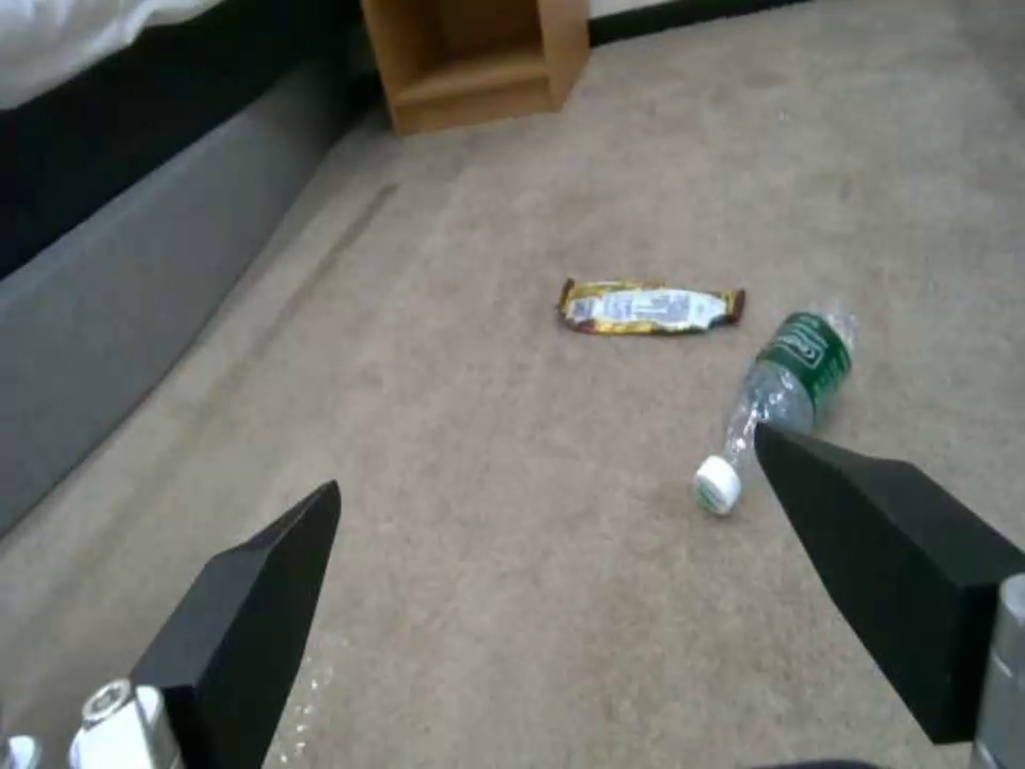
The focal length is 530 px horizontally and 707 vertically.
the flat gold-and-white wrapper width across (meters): 0.05
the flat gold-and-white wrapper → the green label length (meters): 0.18
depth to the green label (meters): 0.40
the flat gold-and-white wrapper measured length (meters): 0.20
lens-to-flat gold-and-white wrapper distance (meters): 0.56
